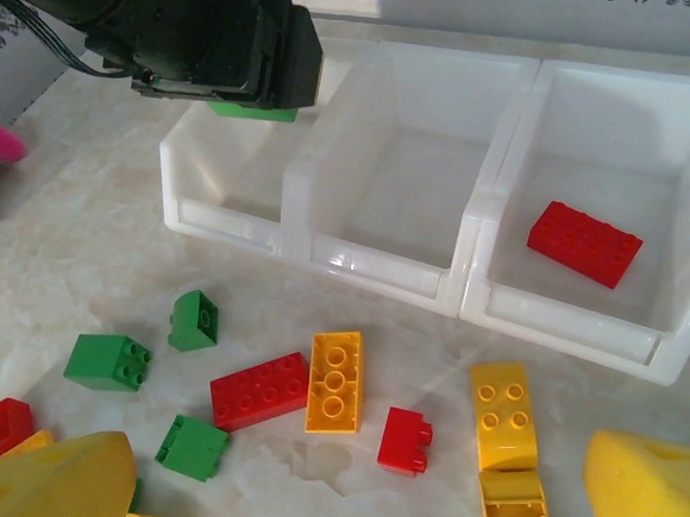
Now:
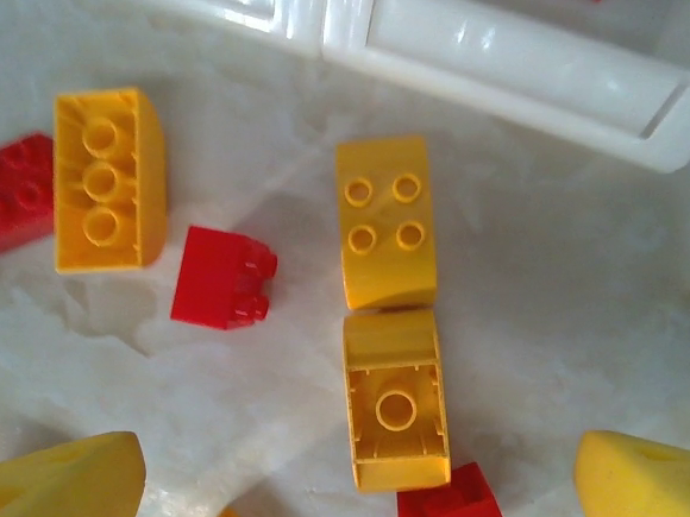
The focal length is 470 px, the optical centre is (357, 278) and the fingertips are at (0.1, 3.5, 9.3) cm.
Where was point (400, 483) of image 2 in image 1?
out of view
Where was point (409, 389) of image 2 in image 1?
out of view
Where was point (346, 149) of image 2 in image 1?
[476, 368]
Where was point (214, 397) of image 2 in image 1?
out of view
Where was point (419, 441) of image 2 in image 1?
out of view
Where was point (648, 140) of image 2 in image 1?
[649, 366]
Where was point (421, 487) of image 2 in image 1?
out of view
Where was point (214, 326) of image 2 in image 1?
[405, 468]
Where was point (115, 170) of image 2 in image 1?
[343, 375]
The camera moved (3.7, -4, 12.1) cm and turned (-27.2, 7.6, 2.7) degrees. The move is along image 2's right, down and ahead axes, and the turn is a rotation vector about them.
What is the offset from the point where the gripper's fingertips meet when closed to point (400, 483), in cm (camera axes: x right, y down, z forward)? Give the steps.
Match in image 1: out of view, so can't triangulate
Depth by eye ≈ 15.4 cm
Right of the camera = (x - centre x) * depth / focal length = (400 - 357) * 15.4 / 470 = 1.4 cm
Down from the camera = (y - centre y) * depth / focal length = (483 - 278) * 15.4 / 470 = 6.7 cm
Offset = (right, down, depth) - fingertips = (1.4, 6.7, 15.4) - (0.1, 3.5, 9.3) = (1.3, 3.2, 6.1) cm
Between the fingers? no
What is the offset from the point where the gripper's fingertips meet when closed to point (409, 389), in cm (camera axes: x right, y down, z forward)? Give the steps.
Match in image 1: out of view, so can't triangulate
Depth by eye ≈ 15.4 cm
Right of the camera = (x - centre x) * depth / focal length = (409 - 357) * 15.4 / 470 = 1.7 cm
Down from the camera = (y - centre y) * depth / focal length = (389 - 278) * 15.4 / 470 = 3.6 cm
Offset = (right, down, depth) - fingertips = (1.7, 3.6, 15.4) - (0.1, 3.5, 9.3) = (1.6, 0.1, 6.1) cm
Between the fingers? no
